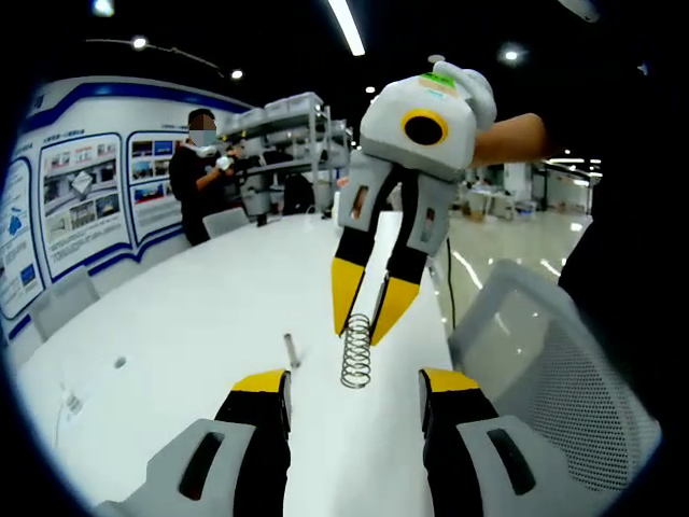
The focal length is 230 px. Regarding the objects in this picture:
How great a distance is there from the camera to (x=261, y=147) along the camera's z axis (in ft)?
10.275

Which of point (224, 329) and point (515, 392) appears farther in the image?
point (224, 329)

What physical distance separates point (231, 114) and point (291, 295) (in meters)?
3.332

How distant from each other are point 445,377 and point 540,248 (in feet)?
13.063

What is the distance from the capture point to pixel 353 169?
153 millimetres

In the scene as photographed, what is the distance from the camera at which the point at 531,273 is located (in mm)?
225

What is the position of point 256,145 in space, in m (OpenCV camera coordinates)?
(-1.482, -1.871, 3.034)

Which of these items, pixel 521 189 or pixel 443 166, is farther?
pixel 521 189

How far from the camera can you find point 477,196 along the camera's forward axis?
417.5 cm

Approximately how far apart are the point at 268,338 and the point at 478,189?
17.200 feet

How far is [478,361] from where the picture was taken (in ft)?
0.893

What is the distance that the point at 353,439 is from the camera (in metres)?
0.197

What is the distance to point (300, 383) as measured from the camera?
279mm

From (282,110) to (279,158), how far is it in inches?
22.85

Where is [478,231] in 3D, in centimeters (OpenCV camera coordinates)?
(234.0, -61.0, 367.3)

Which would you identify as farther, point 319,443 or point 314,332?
point 314,332

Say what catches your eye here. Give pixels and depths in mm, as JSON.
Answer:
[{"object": "upright metal pin", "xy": [290, 350], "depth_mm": 298}]

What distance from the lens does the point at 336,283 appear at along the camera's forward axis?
140 mm
